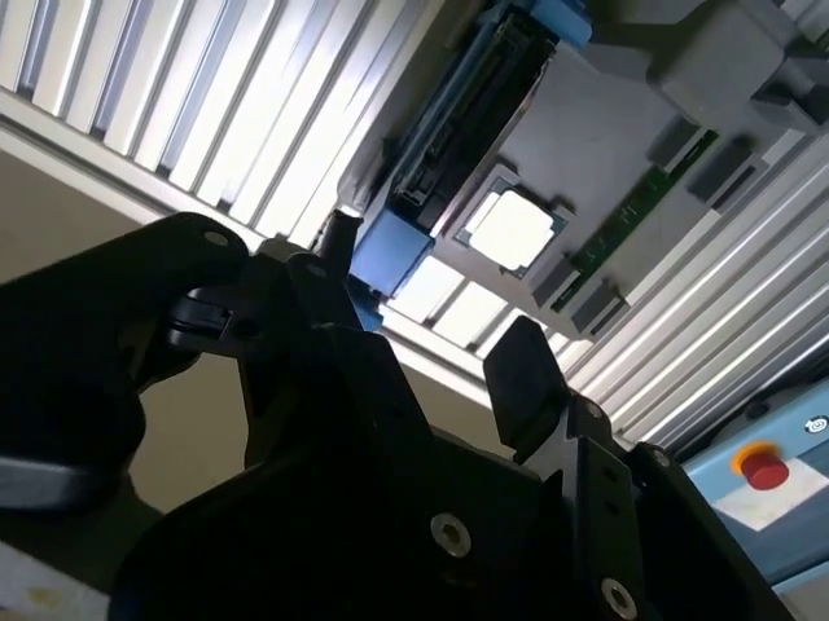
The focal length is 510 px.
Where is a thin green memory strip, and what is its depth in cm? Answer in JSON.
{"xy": [657, 181], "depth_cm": 29.8}
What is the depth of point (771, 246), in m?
0.347
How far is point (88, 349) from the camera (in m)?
0.066
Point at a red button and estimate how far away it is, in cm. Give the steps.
Pixel: (767, 472)
Edges: (747, 479), (782, 462)
Span in the image = √((782 − 747)² + (479 − 462)²) = 39 px
Physical span ≈ 2.8 cm
Distance = focal length × physical span / span in the image = 510 × 2.8 / 39 = 36.6 cm
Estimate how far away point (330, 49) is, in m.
0.280
